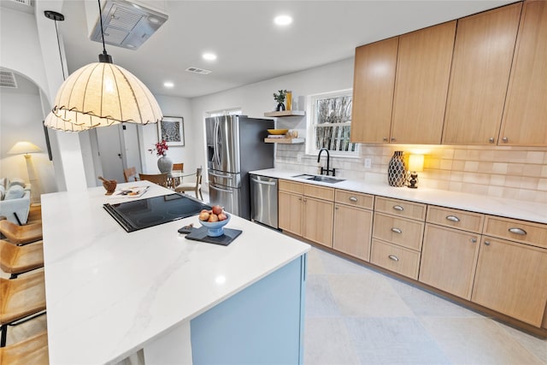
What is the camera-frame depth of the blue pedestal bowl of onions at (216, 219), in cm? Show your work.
Edges: (214, 205), (214, 237)
Actual size across the view ~ 17.5 cm
Apparent size = 237 - 205 = 32 px
Focal length ~ 240 px
Depth = focal length * actual size / apparent size = 240 * 17.5 / 32 = 131.2 cm
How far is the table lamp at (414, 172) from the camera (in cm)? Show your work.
Edges: (416, 153), (415, 188)
Actual size across the view ~ 37.5 cm
Apparent size = sqrt((416 - 415)**2 + (188 - 153)**2) = 35 px
Depth = focal length * actual size / apparent size = 240 * 37.5 / 35 = 257.1 cm
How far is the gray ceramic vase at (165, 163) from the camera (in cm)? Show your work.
Edges: (165, 154), (165, 174)
Actual size across the view ~ 36.2 cm
Apparent size = 174 - 154 = 20 px
Depth = focal length * actual size / apparent size = 240 * 36.2 / 20 = 434.4 cm
